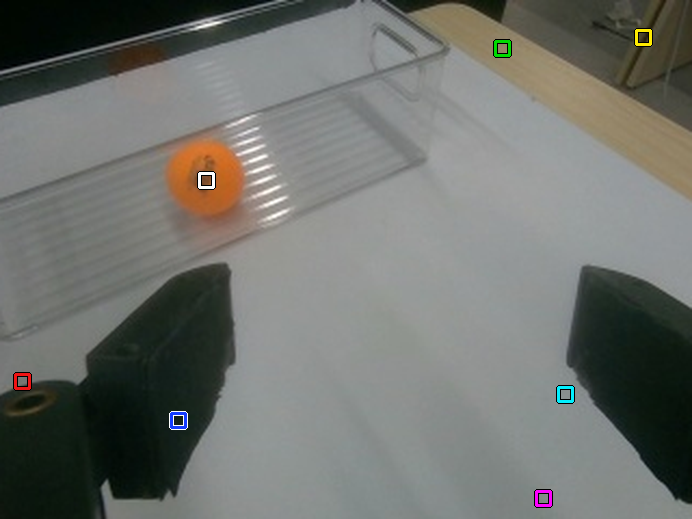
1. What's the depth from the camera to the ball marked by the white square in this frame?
approx. 0.243m
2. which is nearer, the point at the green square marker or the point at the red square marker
the point at the red square marker
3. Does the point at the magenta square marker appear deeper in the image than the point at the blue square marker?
yes
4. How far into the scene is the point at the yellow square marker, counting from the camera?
approx. 1.404m
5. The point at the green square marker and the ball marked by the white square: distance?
approx. 0.318m
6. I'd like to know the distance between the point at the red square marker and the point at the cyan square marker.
approx. 0.239m
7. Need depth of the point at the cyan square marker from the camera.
approx. 0.203m
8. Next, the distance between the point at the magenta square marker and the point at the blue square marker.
approx. 0.162m
